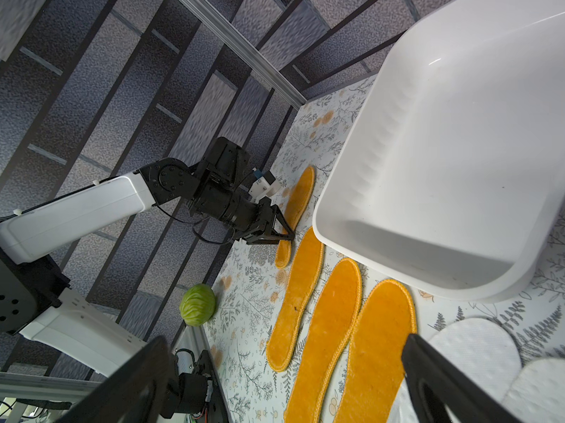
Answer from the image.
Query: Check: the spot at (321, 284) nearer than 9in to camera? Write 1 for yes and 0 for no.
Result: 0
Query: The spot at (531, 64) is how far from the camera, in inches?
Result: 10.6in
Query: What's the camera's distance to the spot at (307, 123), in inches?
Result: 27.1in
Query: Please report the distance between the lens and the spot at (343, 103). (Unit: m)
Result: 0.581m
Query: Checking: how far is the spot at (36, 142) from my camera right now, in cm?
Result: 54.8cm
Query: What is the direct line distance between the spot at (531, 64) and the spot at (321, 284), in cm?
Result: 36.6cm
